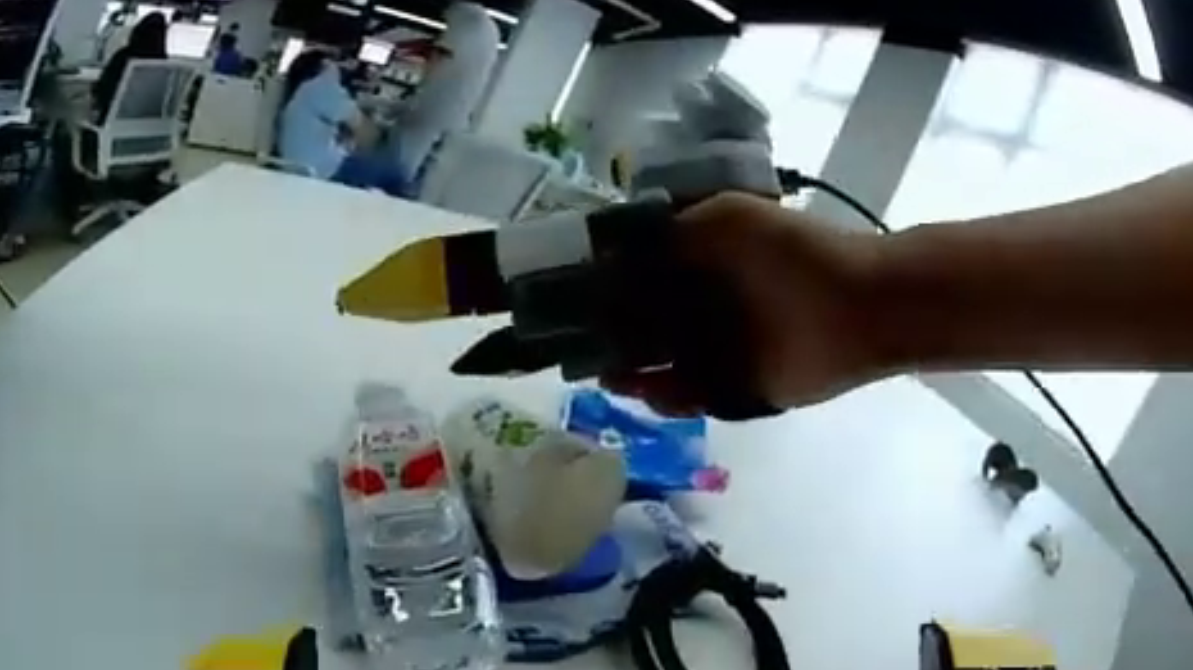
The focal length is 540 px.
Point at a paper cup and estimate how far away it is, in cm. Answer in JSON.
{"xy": [540, 489], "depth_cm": 22.7}
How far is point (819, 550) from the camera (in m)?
0.42
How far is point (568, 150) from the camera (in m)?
3.42
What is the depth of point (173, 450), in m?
0.23
